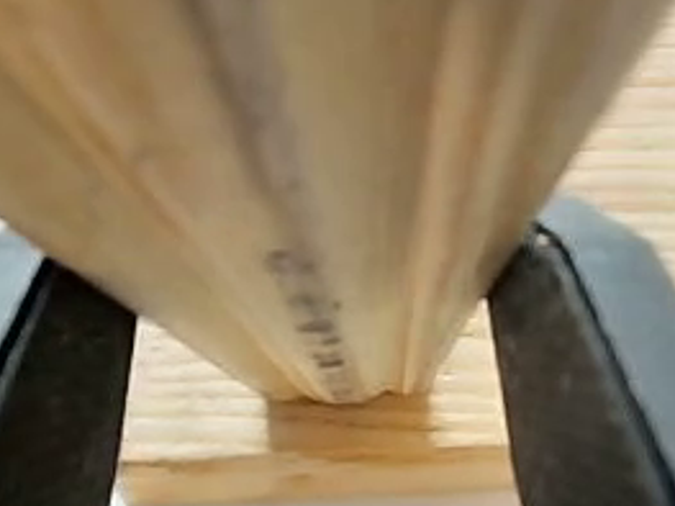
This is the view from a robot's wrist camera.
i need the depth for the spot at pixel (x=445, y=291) 80mm
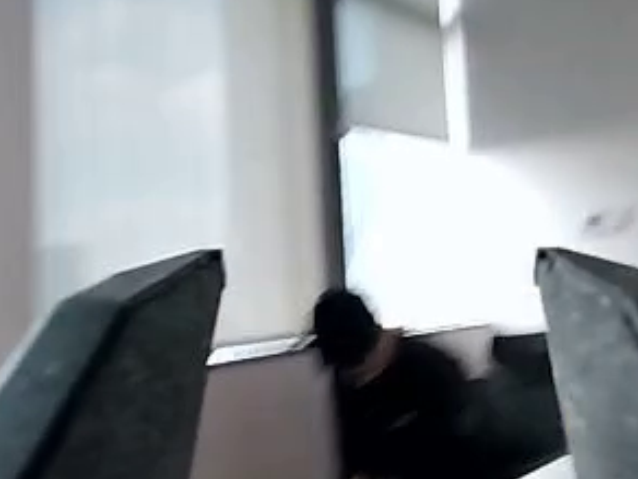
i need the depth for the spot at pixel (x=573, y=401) 79mm
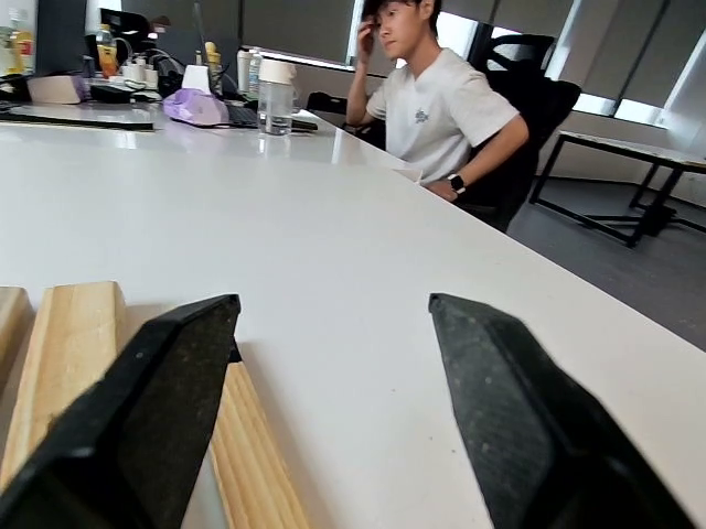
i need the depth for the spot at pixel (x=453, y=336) 86mm
